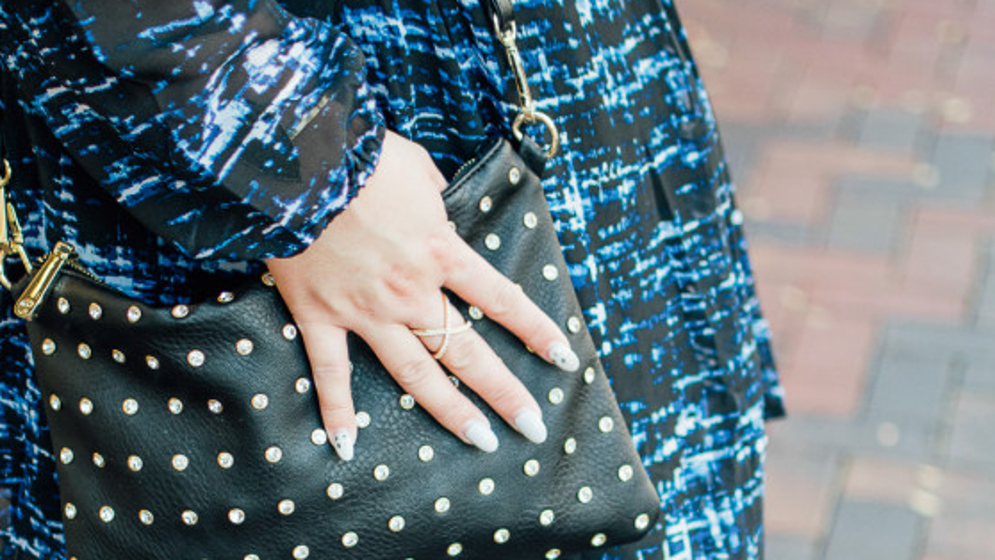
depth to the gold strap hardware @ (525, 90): 1.32 metres
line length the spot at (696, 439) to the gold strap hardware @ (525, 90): 0.24 metres
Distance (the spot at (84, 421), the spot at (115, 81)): 0.17 metres
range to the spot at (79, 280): 1.29 metres
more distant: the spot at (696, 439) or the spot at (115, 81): the spot at (696, 439)
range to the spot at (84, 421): 1.29 metres
